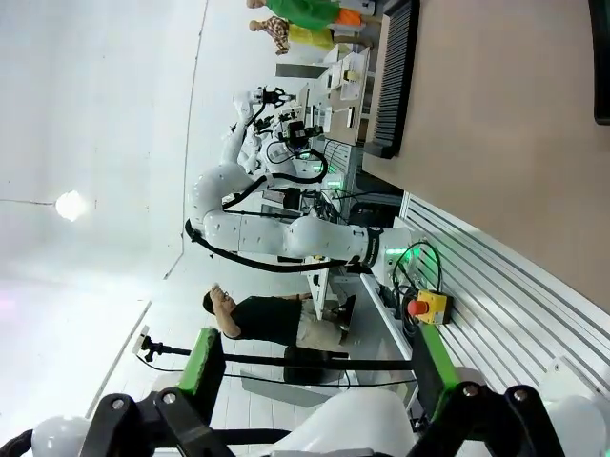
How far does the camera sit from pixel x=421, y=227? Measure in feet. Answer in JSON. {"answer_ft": 3.3}
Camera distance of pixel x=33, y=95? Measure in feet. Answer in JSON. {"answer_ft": 12.9}
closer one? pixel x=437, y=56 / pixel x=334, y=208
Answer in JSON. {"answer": "pixel x=437, y=56"}
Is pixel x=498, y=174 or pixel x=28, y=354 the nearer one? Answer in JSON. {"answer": "pixel x=498, y=174"}
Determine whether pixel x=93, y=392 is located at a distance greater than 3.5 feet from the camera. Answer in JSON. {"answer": true}
